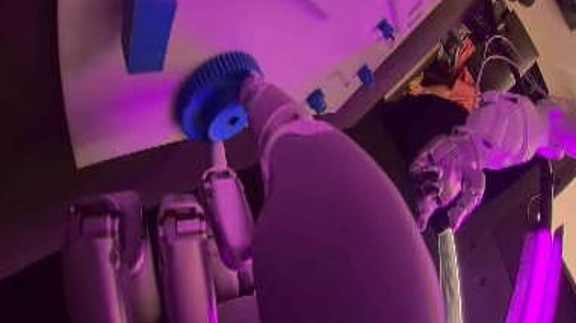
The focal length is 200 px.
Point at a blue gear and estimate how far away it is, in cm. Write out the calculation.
Position in the image: (209, 106)
Endpoints: (204, 139), (228, 52)
Size in the image = √((228 - 204)² + (139 - 52)²) = 90 px
Physical size ≈ 5.0 cm
Distance from the camera = focal length × physical size / size in the image = 200 × 5.0 / 90 = 11.1 cm
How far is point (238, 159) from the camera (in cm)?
28.4
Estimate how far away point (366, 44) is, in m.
0.209
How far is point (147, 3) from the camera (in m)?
0.040
